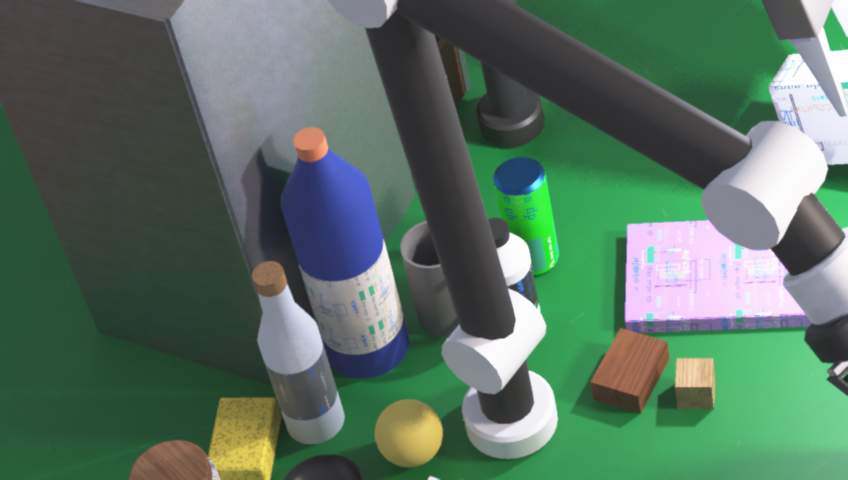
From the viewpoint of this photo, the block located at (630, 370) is 2.20 meters away.
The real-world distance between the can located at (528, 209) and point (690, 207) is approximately 0.21 meters.
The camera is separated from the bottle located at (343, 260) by 2.15 meters.
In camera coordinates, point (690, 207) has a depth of 2.37 meters.
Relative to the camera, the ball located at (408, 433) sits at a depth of 2.15 meters.
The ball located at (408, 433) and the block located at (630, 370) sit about 0.23 meters from each other.
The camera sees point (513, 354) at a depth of 2.09 meters.
